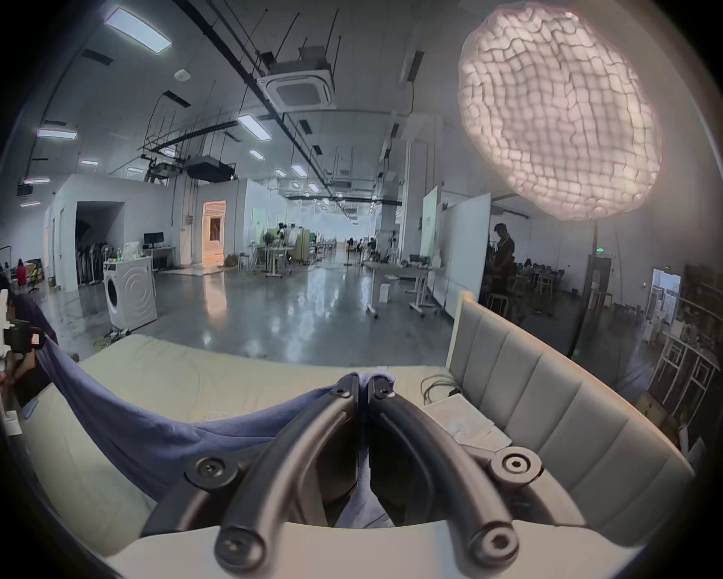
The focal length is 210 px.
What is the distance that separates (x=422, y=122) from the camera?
331.2 centimetres

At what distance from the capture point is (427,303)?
3.819m

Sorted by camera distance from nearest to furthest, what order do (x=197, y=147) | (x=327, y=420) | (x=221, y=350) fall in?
1. (x=327, y=420)
2. (x=221, y=350)
3. (x=197, y=147)

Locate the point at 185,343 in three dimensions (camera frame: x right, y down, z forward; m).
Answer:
(-1.847, 0.565, 1.720)

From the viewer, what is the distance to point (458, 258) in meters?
3.061

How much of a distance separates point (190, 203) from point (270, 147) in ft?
11.192

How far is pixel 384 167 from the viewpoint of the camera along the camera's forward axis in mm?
6514

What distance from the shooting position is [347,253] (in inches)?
267.51

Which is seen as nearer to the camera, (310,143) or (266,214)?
(310,143)

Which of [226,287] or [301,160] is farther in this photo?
[301,160]

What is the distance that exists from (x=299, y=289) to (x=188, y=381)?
12.434ft

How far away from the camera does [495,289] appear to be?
3.276 m

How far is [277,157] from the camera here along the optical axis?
612.9cm

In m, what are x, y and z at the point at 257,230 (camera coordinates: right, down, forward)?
(-3.569, -2.041, 6.677)

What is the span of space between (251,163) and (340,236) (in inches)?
165.02

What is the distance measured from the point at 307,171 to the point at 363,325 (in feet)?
21.038

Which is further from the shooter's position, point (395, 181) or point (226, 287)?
point (395, 181)

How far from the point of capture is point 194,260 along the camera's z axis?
6071 millimetres

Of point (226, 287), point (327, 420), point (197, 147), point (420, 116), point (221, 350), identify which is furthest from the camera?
point (197, 147)

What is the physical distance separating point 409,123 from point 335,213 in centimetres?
401.6

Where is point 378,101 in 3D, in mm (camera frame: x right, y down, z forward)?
(442, -4803, 4092)

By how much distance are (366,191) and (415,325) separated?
578.5 cm

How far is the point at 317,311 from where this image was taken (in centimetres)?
321.2
